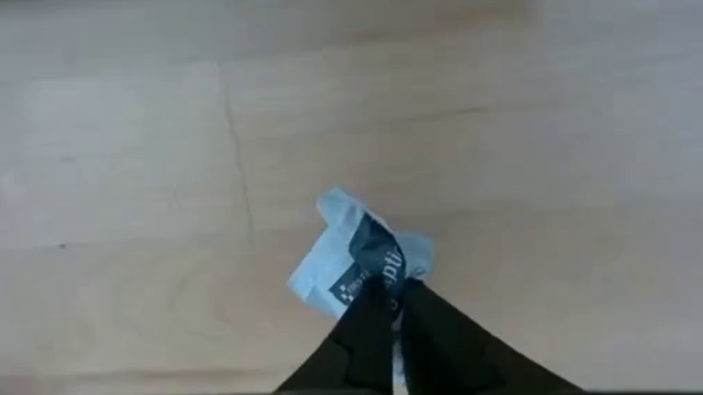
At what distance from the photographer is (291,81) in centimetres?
11.3

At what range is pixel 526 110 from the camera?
112 millimetres

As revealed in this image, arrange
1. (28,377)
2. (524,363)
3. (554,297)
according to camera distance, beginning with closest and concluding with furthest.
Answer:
1. (524,363)
2. (554,297)
3. (28,377)

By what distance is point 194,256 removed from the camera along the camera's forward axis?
0.130 m

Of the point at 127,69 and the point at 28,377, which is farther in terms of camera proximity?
the point at 28,377

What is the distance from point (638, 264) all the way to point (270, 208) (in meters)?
0.102

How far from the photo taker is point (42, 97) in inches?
4.63

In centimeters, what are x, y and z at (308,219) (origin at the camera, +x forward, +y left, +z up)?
(12.4, 1.2, -0.6)

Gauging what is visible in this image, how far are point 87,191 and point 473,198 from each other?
0.106m

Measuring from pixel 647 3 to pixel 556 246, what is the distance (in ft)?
0.201

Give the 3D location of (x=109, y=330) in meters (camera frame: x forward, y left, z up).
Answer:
(0.141, 0.077, -0.042)

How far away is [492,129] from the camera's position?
114 millimetres

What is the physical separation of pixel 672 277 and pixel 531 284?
0.039m

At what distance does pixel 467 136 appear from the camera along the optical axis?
115 millimetres

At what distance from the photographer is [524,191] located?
118 mm

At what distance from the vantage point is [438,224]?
0.123 m

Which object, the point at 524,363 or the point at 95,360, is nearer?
the point at 524,363
